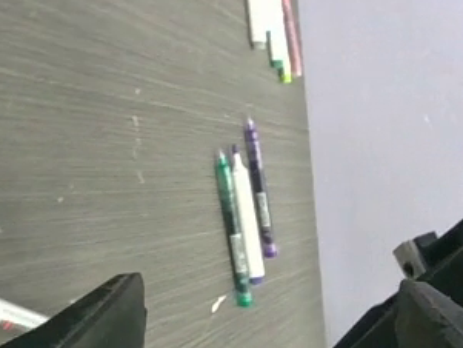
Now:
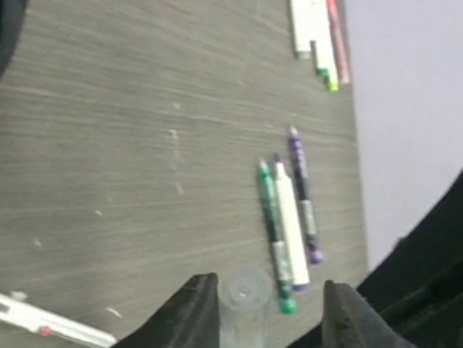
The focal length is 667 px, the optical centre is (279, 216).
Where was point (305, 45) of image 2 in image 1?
[260, 35]
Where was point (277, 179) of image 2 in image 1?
[235, 170]
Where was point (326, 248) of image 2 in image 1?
[280, 241]
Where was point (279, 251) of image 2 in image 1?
[236, 244]
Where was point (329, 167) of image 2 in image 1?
[283, 159]
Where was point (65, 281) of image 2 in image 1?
[27, 271]
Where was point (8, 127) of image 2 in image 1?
out of view
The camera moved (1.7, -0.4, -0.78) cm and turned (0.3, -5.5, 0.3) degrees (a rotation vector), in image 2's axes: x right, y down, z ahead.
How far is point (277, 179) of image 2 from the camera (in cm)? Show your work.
Same point in image 1: (235, 170)
Lens distortion: small
Without the rotation = (235, 170) rotated by (-0.3, 5.5, -0.3) degrees = (299, 174)
Disparity in x = 299 - 277 = 22 px
Pixels from centre = 299 - 279 = 20 px
Depth = (focal length × move right - pixels from centre × move ahead) / disparity = (667 × 1.7 - 20 × (-0.78)) / 22 = (1133.9 - (-15.6)) / 22 = 1149.5 / 22 = 52.2 cm
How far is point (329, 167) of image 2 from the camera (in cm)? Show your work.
Same point in image 1: (283, 159)
Lens distortion: small
Without the rotation = (283, 159) rotated by (-0.3, 5.5, -0.3) degrees = (347, 162)
Disparity in x = 347 - 329 = 18 px
Pixels from centre = 347 - 279 = 68 px
Depth = (focal length × move right - pixels from centre × move ahead) / disparity = (667 × 1.7 - 68 × (-0.78)) / 18 = (1133.9 - (-53.04)) / 18 = 1186.94 / 18 = 65.9 cm
